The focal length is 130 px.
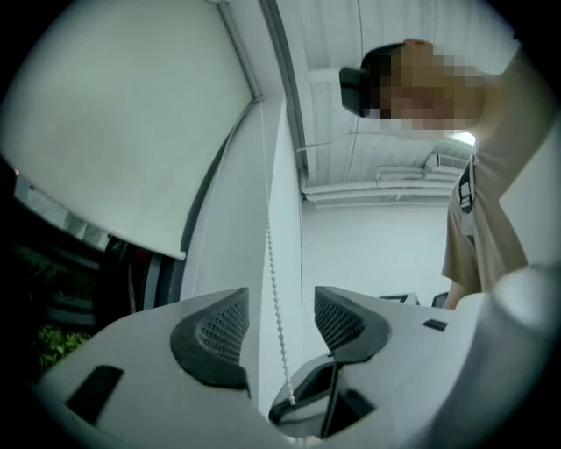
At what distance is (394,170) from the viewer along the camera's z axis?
1.573 meters

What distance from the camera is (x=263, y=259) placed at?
0.868 ft

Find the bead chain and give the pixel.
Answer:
(272,263)

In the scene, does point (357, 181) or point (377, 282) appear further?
point (357, 181)

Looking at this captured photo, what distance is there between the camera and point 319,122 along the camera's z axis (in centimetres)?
123.5

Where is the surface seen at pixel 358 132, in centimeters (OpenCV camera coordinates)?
(89.9, -110.4, 126.3)

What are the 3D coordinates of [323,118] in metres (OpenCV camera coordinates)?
(0.444, -1.170, 1.190)

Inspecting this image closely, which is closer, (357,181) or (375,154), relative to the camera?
(375,154)

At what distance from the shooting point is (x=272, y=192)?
1.150 feet

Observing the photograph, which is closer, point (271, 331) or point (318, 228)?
point (271, 331)

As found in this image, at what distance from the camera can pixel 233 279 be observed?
0.260 metres

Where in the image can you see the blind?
(114, 131)

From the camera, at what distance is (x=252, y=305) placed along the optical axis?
0.746ft

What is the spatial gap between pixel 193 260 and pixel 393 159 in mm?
2421

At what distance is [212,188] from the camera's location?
0.411 meters

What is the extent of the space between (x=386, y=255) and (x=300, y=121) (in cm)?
207.4

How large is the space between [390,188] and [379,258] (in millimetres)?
1017

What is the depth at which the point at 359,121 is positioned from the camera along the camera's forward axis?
1136 mm

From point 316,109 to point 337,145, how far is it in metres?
0.543
